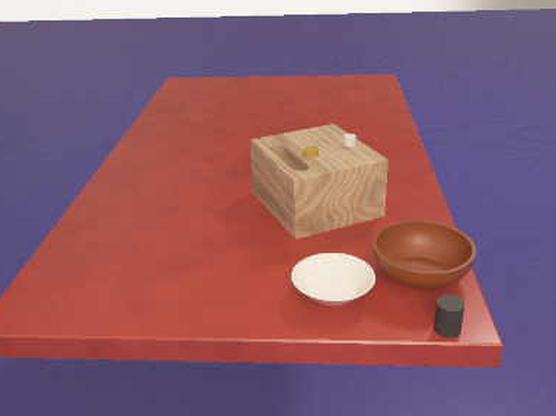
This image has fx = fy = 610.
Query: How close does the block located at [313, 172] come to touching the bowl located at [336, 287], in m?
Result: Roughly 0.075 m.
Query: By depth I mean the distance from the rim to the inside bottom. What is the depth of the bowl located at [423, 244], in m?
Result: Roughly 0.034 m.
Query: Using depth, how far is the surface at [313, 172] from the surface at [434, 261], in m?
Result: Roughly 0.170 m.
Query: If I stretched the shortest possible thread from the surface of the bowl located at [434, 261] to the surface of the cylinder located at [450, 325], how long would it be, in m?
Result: Roughly 0.023 m.
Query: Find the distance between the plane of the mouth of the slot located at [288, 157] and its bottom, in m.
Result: Roughly 0.013 m.
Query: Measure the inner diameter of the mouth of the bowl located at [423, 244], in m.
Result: Roughly 0.098 m.
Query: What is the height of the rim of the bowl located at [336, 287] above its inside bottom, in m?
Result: Roughly 0.018 m.
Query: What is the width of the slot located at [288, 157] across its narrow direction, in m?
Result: Roughly 0.022 m.
